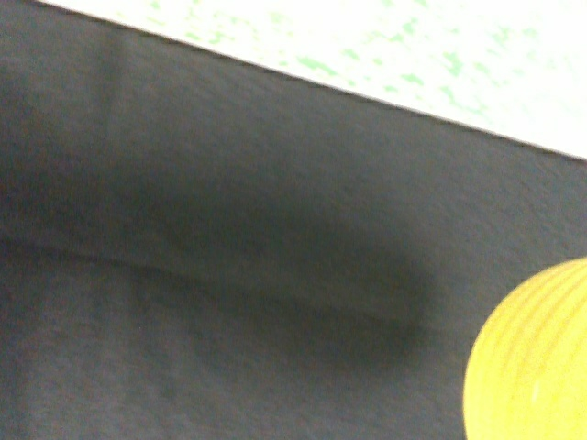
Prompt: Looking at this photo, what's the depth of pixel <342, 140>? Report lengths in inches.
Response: 8

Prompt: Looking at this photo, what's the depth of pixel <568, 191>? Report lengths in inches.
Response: 8

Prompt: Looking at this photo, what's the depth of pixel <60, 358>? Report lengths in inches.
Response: 8

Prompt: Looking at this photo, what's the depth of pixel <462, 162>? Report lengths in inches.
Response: 8

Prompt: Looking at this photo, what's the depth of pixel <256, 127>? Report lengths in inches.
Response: 8

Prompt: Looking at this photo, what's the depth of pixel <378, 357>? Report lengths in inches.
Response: 8

